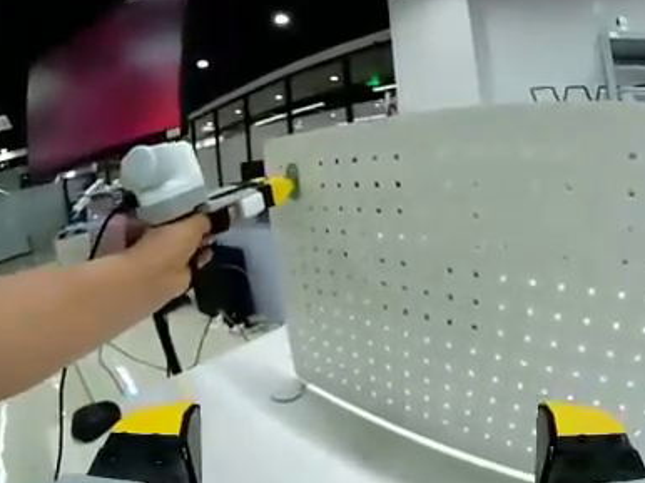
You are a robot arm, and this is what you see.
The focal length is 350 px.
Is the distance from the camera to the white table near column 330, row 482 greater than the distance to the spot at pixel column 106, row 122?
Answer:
No
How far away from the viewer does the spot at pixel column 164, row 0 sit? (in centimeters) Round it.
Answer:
53 cm
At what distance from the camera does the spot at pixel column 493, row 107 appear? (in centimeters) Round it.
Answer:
24 cm
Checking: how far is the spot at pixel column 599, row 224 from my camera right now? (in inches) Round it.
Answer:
8 in
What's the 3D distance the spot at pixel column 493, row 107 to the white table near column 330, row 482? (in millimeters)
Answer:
408 mm
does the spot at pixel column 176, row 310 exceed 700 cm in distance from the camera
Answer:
No
